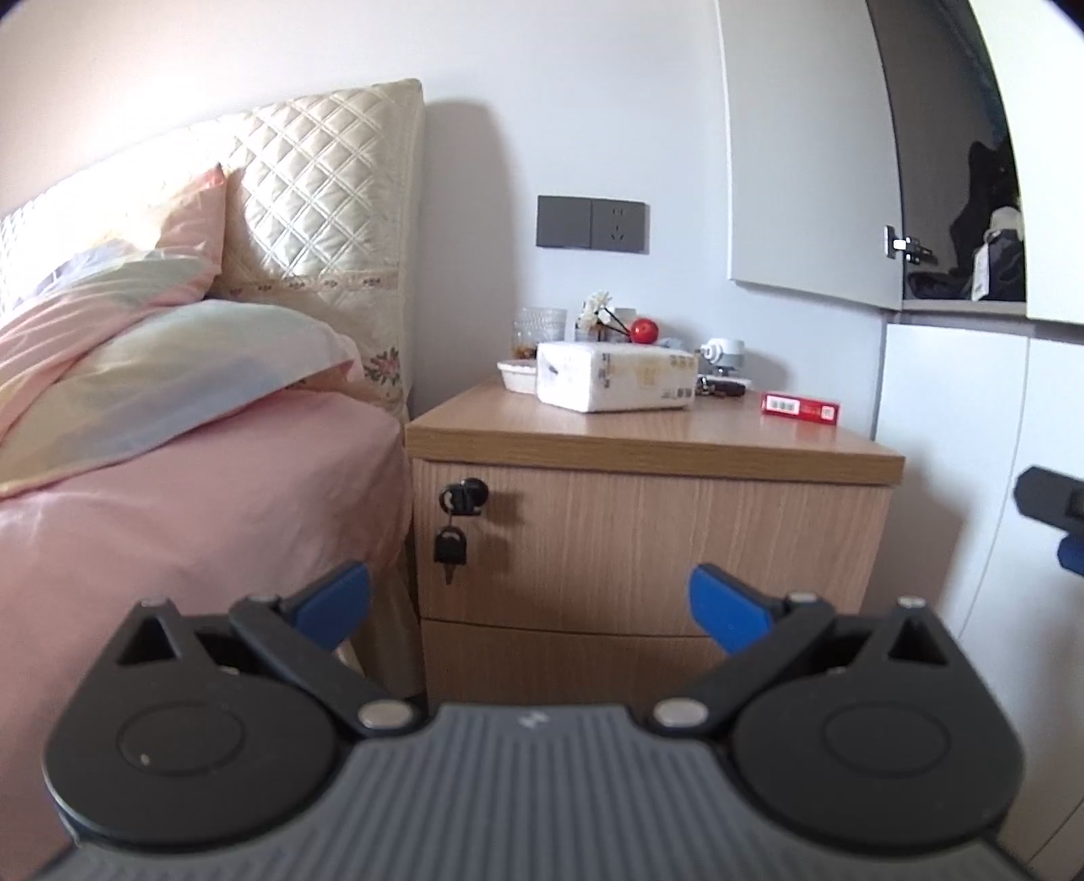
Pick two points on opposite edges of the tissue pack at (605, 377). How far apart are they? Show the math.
True size ≈ 15.8 cm
Endpoints: (536, 377), (696, 377)
Size in pixels = 696 − 536 = 160 px
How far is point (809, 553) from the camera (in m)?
0.36
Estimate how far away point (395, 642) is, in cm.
53.8
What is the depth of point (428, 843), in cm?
3.5
